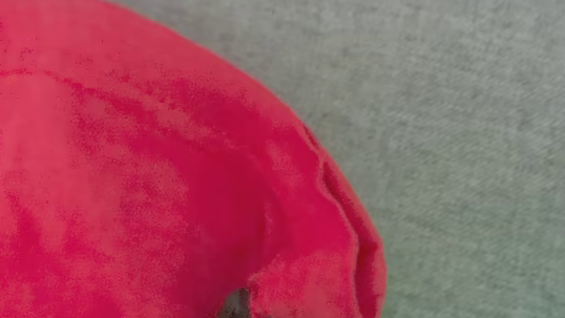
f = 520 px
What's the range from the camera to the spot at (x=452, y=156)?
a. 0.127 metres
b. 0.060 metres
a
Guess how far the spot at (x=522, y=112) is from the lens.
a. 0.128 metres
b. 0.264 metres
a
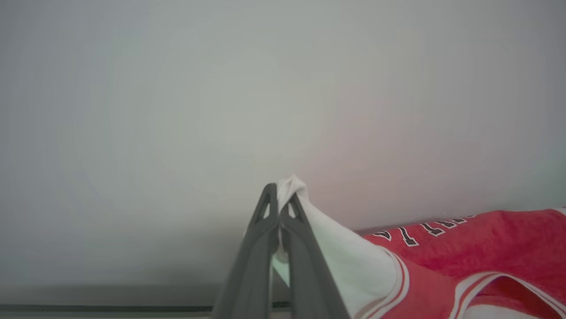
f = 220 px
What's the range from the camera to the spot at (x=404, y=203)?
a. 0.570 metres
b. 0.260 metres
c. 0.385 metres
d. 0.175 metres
b
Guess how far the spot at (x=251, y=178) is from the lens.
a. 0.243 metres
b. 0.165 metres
a
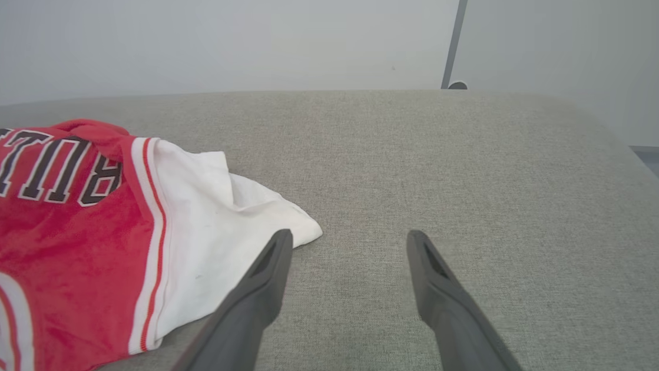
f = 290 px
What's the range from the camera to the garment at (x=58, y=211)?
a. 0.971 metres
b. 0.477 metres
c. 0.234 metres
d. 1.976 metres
c
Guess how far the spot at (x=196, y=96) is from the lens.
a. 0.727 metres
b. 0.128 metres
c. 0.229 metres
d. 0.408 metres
d
